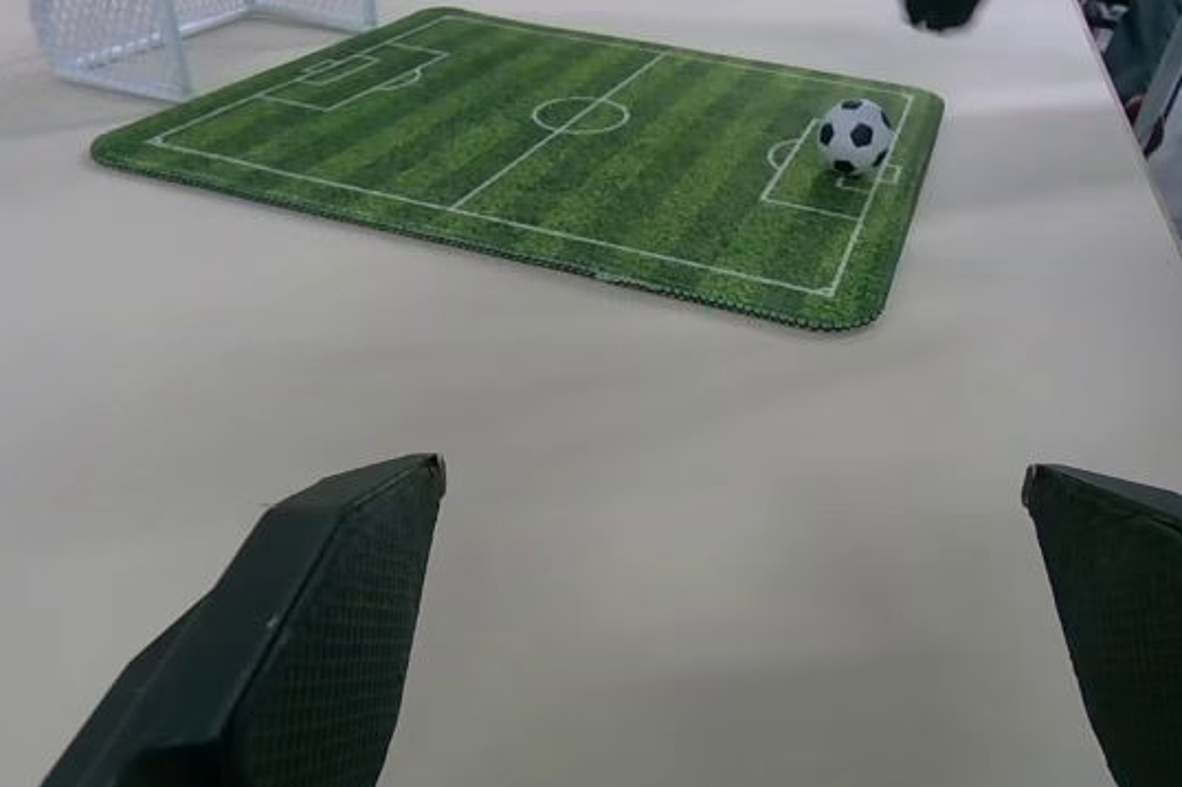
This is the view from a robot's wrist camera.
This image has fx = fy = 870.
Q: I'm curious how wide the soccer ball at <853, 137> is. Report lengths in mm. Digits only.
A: 23
